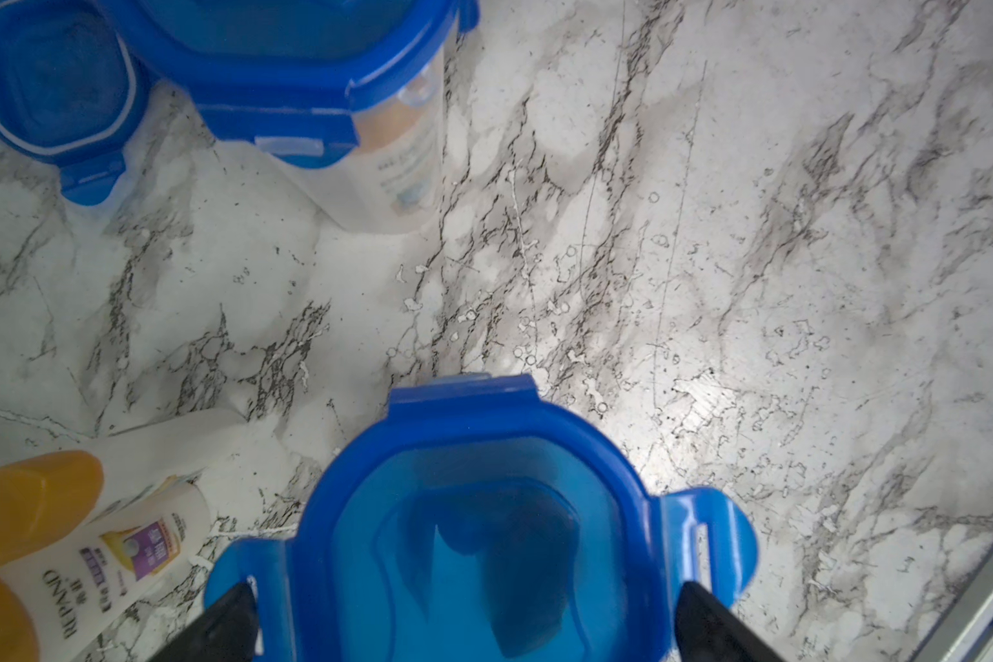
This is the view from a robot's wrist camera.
Quick one: lateral offset from the jaws to the loose blue lid at (x=52, y=78)?
a: 201 mm left
b: 201 mm right
Answer: a
What advance is still needed to bring the fingertips level with the loose blue lid at (x=52, y=78)?
a: 465 mm
b: 730 mm
c: 189 mm
d: 297 mm
Answer: c
